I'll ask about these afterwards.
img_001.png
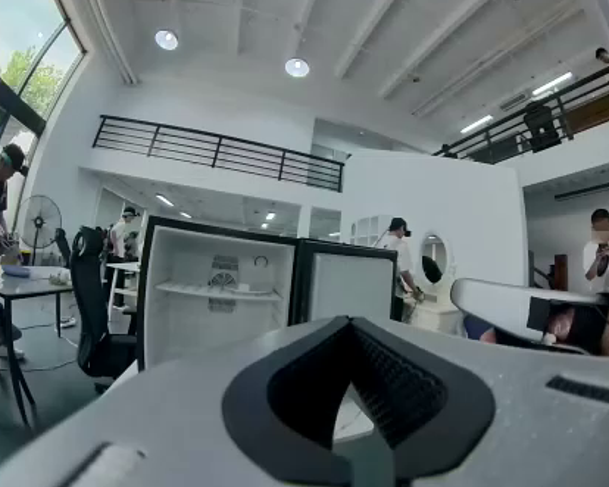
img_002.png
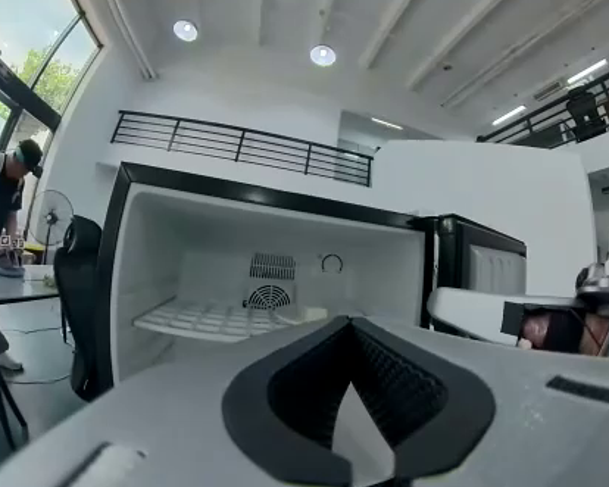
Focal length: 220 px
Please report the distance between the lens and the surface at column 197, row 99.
12.9 ft
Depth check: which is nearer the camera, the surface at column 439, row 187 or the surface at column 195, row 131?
the surface at column 439, row 187
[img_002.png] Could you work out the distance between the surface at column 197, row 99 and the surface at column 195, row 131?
2.5 ft
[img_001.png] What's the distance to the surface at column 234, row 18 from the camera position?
10.4 ft
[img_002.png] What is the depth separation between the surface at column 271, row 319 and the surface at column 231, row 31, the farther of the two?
10.4 ft
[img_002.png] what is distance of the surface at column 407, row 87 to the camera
15.0 ft
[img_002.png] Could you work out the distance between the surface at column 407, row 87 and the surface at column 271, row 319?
21.5 ft
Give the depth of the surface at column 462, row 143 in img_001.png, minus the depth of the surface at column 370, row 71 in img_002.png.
-3.6 ft
